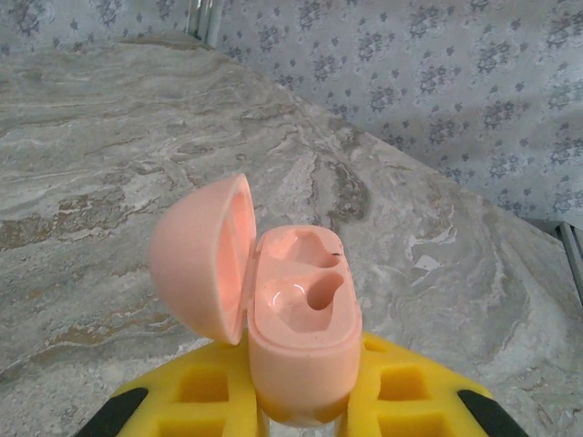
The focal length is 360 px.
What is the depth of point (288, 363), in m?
0.06
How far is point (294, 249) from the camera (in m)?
0.09
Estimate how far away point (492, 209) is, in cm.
53.0
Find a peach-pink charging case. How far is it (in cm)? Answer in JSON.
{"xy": [290, 281], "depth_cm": 7.3}
